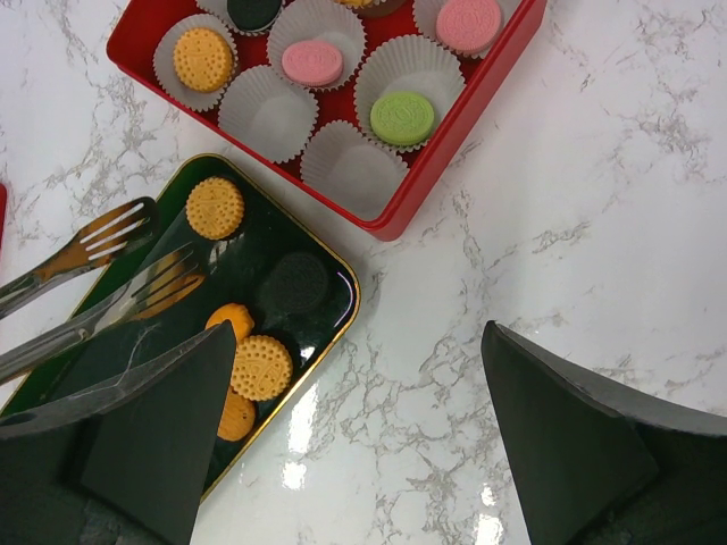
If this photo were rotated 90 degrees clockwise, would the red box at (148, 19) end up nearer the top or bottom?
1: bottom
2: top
2: top
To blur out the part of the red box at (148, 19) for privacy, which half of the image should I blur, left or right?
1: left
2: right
1: left
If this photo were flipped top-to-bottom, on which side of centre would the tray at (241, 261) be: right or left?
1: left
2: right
1: left
